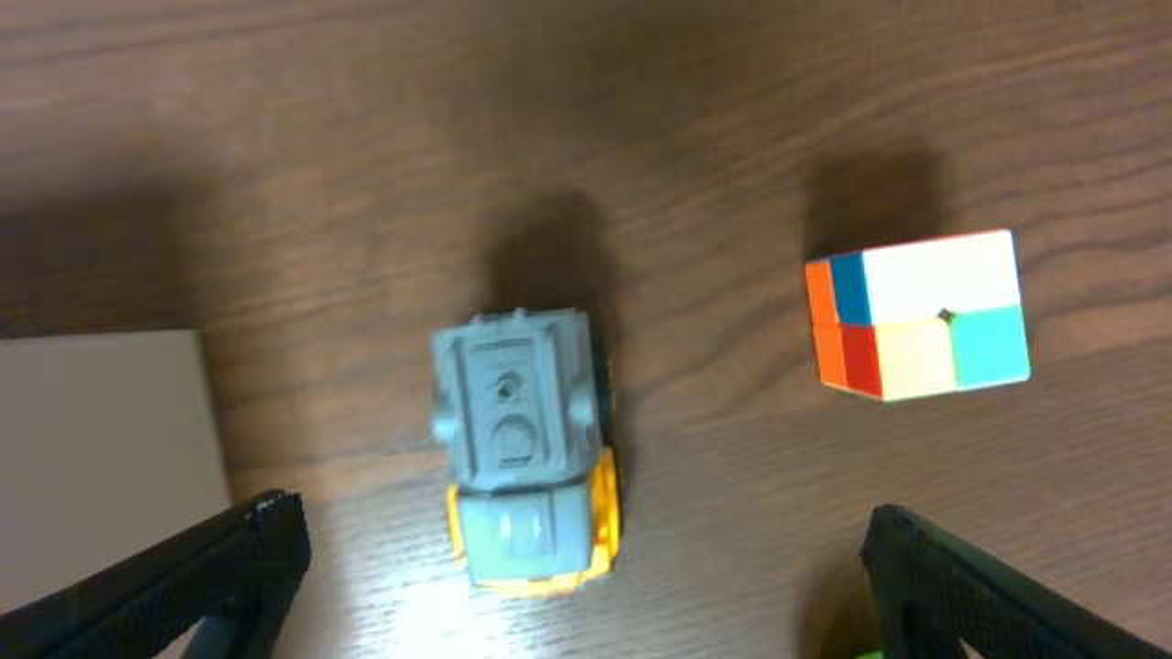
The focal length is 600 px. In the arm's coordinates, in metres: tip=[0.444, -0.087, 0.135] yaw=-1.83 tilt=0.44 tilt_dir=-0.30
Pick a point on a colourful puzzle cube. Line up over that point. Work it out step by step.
Colourful puzzle cube: pixel (918, 301)
Spot straight below the gripper: (576, 449)
Error right in the image ≈ 0.109 m
Error up in the image ≈ 0.044 m
Image right, in the arm's axes = (cos(yaw), sin(yaw)) = (cos(-1.83), sin(-1.83)) = (-0.256, -0.967)
Image up, in the arm's axes = (-sin(yaw), cos(yaw)) = (0.967, -0.256)
Move = error right * image right + error up * image up = 0.109 * (-0.256, -0.967) + 0.044 * (0.967, -0.256) = (0.015, -0.117) m
Target = tip + move = (0.444, -0.087) + (0.015, -0.117) = (0.459, -0.204) m
Distance to move = sqrt(0.015^2 + (-0.117)^2) = 0.118 m
Lined up already (within 0.02 m)? 0.118 >= 0.02, so no
